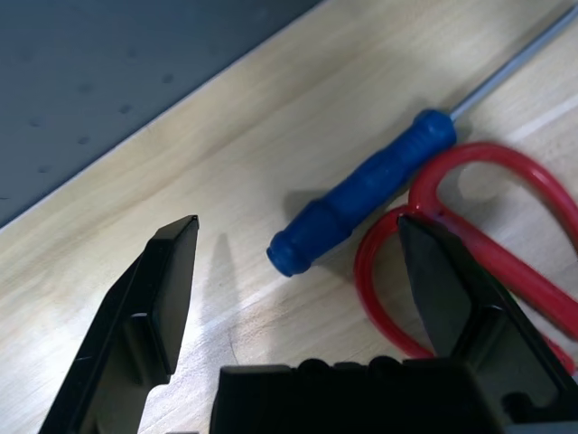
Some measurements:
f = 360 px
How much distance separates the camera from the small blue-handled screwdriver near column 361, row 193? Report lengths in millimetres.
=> About 133 mm
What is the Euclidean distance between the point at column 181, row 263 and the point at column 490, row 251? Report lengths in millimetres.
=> About 105 mm
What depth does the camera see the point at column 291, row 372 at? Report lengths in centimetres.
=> About 6.2 cm
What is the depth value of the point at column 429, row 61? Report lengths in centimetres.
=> About 13.9 cm
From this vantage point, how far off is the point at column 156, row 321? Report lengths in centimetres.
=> About 8.0 cm
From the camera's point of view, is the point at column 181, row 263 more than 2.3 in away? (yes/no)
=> Yes
